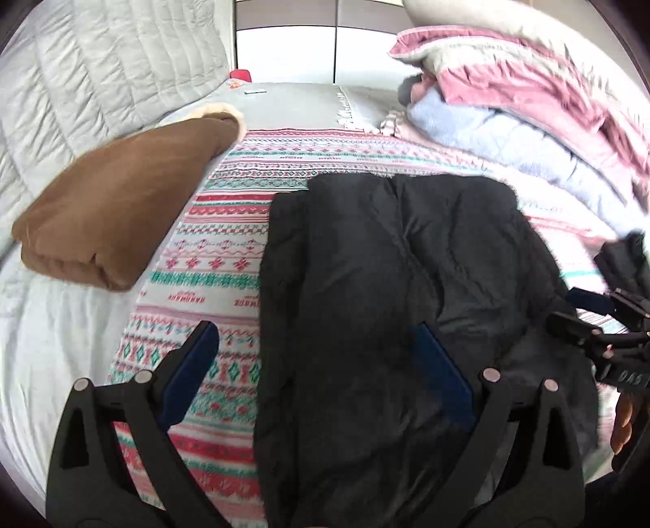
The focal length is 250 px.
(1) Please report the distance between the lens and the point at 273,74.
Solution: 162.6 cm
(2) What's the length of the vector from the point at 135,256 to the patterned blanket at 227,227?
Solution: 12.2 cm
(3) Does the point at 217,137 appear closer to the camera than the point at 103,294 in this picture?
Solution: No
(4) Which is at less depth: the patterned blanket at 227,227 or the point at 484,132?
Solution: The patterned blanket at 227,227
